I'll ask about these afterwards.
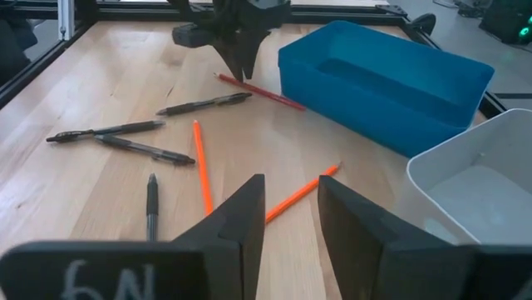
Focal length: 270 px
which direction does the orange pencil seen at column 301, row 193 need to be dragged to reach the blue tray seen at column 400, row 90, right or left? right
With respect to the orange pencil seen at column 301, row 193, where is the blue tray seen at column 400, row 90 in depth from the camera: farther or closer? farther
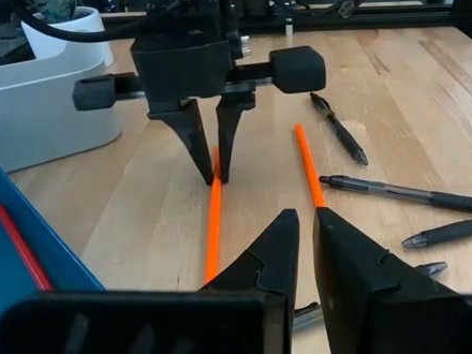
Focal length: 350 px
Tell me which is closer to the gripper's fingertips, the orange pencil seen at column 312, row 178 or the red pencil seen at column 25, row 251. orange pencil
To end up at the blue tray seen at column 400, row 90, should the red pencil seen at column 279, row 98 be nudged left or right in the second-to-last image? right
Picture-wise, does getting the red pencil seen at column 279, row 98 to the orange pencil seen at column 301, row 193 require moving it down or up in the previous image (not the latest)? down
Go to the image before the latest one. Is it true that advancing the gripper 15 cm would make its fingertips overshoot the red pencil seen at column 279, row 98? nope
